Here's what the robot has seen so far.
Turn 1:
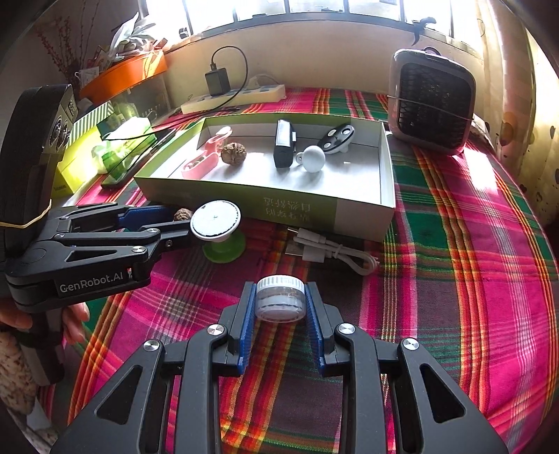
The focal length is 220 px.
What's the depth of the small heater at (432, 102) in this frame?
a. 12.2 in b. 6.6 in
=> b. 6.6 in
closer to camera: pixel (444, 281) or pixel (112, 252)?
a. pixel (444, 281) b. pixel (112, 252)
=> b. pixel (112, 252)
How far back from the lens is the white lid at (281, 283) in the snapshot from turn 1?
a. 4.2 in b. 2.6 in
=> a. 4.2 in
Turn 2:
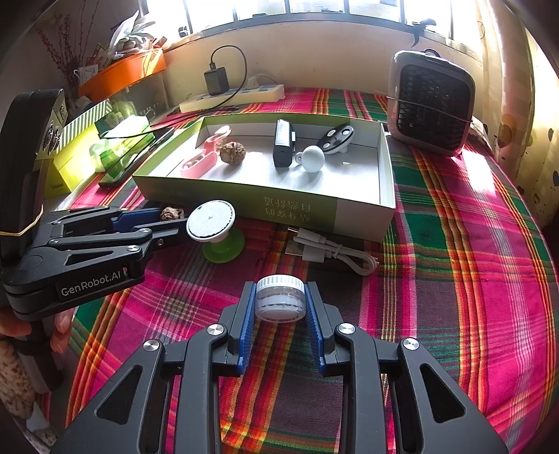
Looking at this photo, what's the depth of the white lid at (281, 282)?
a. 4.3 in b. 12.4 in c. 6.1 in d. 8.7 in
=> a. 4.3 in
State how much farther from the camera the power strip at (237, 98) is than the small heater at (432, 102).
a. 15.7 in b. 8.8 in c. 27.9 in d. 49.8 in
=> b. 8.8 in
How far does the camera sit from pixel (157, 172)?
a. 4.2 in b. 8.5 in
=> b. 8.5 in
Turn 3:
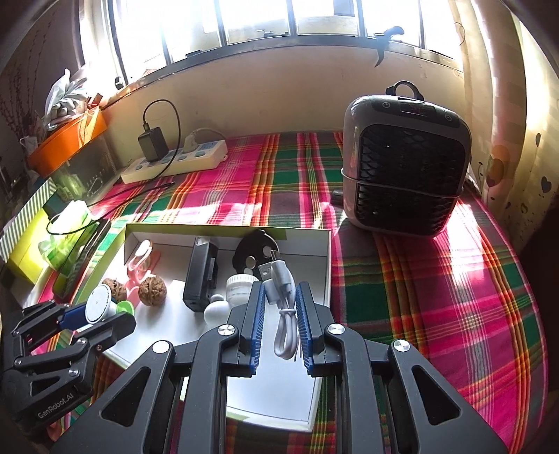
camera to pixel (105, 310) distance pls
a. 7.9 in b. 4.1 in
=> b. 4.1 in
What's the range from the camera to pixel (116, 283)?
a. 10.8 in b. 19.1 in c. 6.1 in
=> c. 6.1 in
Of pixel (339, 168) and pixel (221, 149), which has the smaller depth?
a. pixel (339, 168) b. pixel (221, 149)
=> a. pixel (339, 168)
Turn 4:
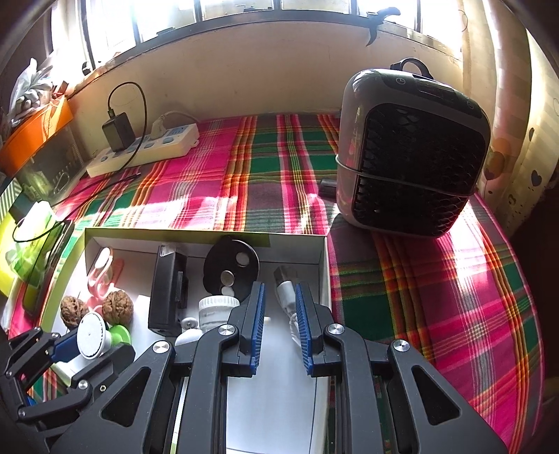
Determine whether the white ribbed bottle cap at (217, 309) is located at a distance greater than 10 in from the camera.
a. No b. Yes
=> a. No
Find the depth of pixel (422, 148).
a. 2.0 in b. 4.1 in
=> b. 4.1 in
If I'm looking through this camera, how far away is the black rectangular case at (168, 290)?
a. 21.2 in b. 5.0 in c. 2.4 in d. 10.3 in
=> b. 5.0 in
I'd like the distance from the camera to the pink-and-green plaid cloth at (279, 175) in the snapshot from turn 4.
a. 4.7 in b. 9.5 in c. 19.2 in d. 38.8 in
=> b. 9.5 in
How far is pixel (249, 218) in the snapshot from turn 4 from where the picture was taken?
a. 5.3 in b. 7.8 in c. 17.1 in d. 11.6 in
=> b. 7.8 in
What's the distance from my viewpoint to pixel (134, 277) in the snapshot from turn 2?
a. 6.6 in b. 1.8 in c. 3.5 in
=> c. 3.5 in
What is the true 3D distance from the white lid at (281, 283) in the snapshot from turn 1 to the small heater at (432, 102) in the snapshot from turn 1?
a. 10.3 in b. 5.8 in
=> a. 10.3 in
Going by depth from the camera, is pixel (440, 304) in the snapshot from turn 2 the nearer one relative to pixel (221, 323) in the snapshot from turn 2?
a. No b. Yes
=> a. No
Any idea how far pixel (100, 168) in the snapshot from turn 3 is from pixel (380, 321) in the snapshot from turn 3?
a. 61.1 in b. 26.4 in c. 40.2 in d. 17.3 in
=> b. 26.4 in
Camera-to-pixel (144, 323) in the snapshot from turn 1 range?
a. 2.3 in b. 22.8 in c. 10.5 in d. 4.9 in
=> d. 4.9 in
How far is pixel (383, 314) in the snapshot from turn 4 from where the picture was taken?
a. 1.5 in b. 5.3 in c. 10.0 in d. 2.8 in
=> b. 5.3 in
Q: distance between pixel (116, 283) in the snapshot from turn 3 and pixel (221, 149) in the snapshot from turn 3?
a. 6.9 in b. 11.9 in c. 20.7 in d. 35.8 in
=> b. 11.9 in
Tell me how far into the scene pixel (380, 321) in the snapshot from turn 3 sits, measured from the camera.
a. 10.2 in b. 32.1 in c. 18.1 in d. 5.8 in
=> d. 5.8 in
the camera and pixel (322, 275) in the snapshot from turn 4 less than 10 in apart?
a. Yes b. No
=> a. Yes
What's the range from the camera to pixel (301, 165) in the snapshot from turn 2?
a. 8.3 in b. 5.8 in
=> a. 8.3 in
